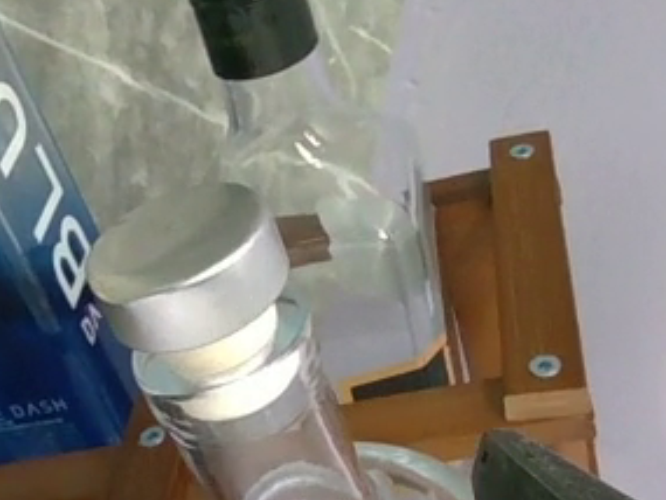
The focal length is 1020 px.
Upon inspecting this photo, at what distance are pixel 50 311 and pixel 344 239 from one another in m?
0.092

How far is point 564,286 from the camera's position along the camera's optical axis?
0.931ft

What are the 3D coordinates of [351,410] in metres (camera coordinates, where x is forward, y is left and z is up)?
(0.275, -0.004, -0.043)

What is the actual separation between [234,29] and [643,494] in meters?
0.271

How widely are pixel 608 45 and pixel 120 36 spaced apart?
199 mm

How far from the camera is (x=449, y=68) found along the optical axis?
493 millimetres

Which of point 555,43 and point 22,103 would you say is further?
point 555,43

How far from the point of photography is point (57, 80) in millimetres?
392

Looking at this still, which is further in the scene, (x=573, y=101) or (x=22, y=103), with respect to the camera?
(x=573, y=101)

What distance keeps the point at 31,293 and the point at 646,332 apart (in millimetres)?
251

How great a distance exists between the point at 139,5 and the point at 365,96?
137mm

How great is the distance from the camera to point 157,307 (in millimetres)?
160

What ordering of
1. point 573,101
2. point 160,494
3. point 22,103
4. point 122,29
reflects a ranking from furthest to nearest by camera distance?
1. point 573,101
2. point 122,29
3. point 22,103
4. point 160,494

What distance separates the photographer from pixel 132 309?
6.34 inches

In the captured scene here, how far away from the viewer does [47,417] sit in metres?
0.314

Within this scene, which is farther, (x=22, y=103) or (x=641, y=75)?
(x=641, y=75)

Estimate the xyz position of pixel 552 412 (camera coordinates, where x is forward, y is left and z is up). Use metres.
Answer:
(0.254, -0.053, -0.040)

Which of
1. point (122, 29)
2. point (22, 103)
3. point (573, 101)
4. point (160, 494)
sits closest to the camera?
point (160, 494)

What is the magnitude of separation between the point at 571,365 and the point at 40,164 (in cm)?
16.5

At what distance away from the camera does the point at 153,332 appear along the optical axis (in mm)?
163

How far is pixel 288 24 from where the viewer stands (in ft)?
0.853

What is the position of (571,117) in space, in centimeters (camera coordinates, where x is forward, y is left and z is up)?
(45.0, -9.9, 5.5)

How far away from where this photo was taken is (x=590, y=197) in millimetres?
441
